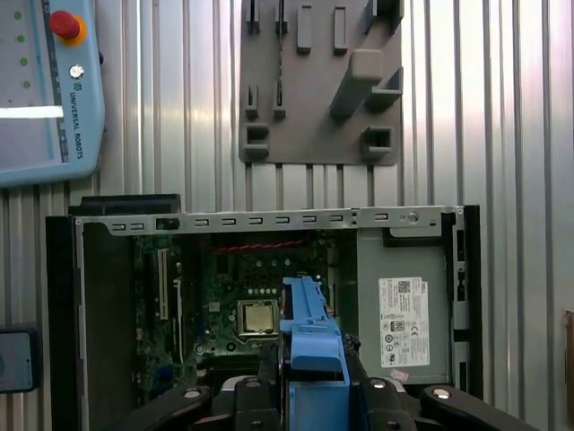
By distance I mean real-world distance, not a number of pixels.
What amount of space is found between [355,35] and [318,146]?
15.2 cm

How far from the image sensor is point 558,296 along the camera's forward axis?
46.8 cm

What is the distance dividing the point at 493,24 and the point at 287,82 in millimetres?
287

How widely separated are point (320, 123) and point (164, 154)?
0.206 m

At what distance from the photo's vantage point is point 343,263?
405 millimetres

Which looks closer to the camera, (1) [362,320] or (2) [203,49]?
(1) [362,320]

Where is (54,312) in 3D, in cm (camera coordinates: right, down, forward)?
(-19.1, 7.6, 28.7)

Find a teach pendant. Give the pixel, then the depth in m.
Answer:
[46,89], 0.423 m

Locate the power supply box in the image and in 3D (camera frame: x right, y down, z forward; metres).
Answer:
[404,313], at (0.102, 0.082, 0.307)

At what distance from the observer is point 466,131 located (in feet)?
1.530

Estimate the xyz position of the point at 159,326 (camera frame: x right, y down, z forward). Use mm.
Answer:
(-161, 134, 443)

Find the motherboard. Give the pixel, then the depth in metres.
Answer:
(256, 313), 0.442 metres

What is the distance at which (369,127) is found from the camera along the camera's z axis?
421mm

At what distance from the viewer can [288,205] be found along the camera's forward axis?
0.461 metres

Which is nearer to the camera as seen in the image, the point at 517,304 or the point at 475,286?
the point at 475,286

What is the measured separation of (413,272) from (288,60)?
1.016ft

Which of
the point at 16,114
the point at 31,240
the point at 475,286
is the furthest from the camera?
the point at 31,240

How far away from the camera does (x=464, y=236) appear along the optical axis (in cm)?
29.8

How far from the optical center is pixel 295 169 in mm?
461

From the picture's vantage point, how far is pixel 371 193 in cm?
46.6
